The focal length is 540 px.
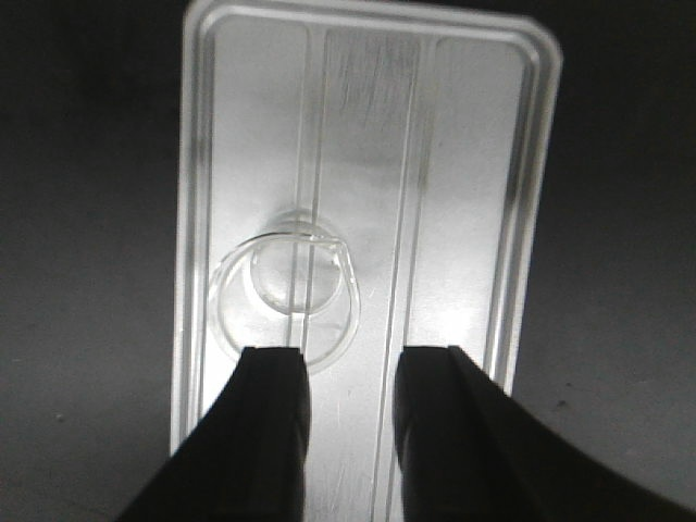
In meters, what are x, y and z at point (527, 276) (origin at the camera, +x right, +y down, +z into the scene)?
(0.080, 0.015, 0.239)

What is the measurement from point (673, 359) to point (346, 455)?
156mm

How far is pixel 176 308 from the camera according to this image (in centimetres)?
23.4

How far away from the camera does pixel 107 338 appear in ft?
0.778

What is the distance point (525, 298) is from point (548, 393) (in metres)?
0.047

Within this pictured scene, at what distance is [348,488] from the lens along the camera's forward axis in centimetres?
24.5

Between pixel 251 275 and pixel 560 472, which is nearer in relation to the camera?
pixel 560 472

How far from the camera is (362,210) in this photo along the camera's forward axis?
22.8 cm

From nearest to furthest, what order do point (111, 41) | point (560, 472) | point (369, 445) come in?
point (560, 472) → point (111, 41) → point (369, 445)

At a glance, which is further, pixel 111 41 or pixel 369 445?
pixel 369 445

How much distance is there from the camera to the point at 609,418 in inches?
9.93

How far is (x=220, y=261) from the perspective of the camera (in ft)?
0.752

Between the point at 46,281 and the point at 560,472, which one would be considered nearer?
the point at 560,472

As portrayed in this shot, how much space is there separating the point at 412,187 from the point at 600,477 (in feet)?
0.552

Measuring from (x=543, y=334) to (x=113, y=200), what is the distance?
19.7 cm

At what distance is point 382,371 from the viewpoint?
0.238 meters

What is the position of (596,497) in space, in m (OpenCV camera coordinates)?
(0.030, 0.030, 0.064)

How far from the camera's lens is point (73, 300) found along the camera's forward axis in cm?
23.4

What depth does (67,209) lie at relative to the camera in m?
0.228

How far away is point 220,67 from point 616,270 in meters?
0.192

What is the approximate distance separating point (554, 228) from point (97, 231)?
0.646ft

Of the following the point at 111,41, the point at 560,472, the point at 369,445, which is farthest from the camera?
the point at 369,445

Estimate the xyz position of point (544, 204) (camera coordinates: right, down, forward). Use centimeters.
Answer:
(8.6, -1.6, 23.5)
